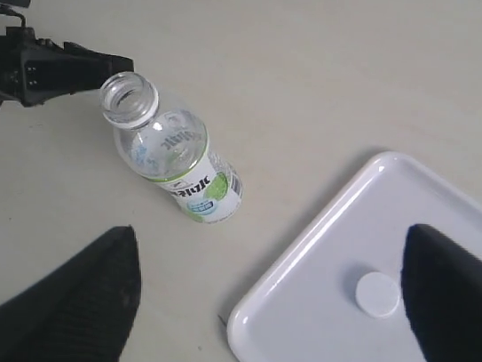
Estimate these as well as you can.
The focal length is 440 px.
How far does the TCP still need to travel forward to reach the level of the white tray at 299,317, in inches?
9.3 inches
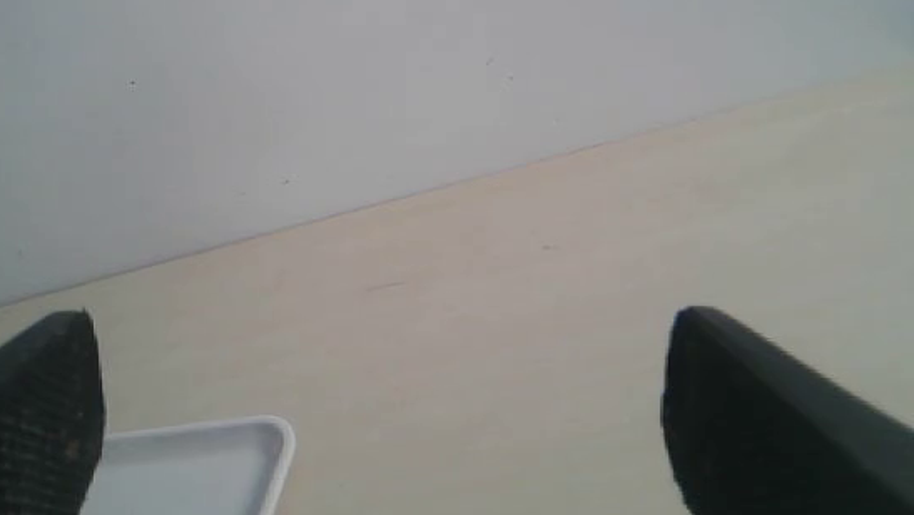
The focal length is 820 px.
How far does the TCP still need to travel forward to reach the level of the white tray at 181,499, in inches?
10.0 inches
